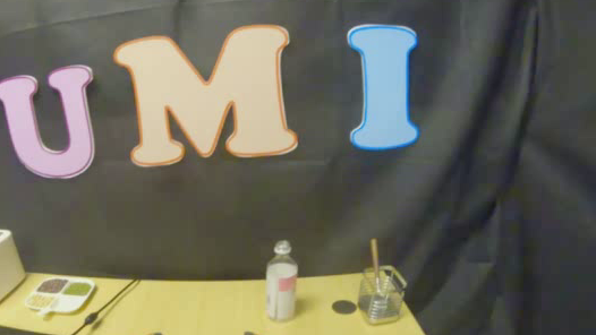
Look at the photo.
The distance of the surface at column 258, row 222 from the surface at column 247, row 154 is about 171 millimeters.
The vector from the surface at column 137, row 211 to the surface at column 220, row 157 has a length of 228 millimeters.
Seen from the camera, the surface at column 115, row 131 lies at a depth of 675 millimeters.
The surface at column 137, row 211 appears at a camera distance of 725 millimeters.
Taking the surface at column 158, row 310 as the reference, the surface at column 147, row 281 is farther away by 109 millimeters.
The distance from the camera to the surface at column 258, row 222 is 777 millimeters.
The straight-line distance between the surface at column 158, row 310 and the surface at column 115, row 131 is 436 millimeters.
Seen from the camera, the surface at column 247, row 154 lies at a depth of 736 millimeters.
